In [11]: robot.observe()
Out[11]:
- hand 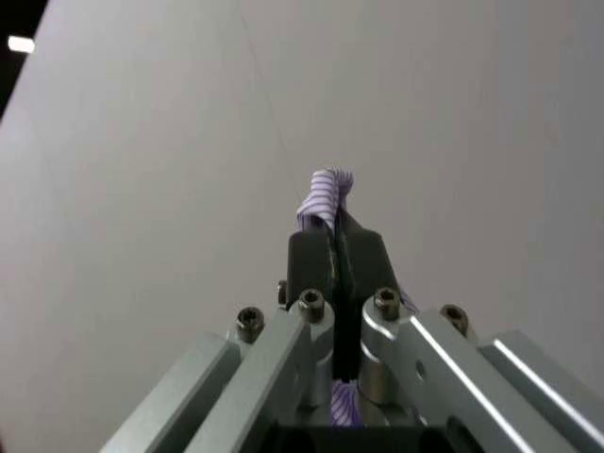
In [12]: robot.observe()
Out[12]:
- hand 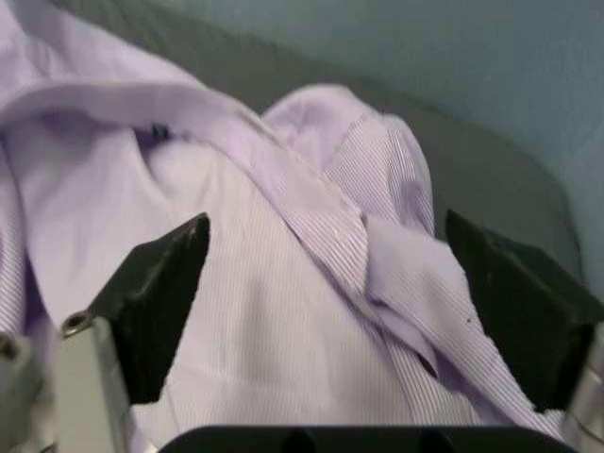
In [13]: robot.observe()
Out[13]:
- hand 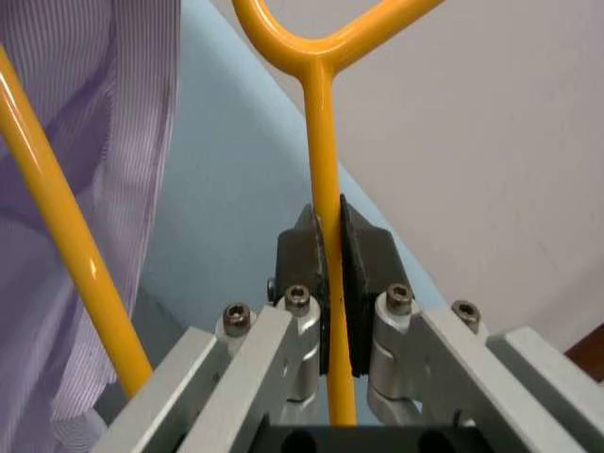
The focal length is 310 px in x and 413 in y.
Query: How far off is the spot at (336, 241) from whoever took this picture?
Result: around 12.2 centimeters
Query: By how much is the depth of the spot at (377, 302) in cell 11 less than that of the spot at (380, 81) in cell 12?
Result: 36.4 centimeters
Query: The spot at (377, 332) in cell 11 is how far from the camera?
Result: around 9.1 centimeters
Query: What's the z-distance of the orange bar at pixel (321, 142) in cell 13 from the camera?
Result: around 12.0 centimeters
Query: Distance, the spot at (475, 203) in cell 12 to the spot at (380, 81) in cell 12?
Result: around 20.2 centimeters
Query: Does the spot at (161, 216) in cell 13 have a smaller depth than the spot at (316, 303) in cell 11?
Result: no
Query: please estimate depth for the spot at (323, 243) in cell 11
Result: around 12.5 centimeters
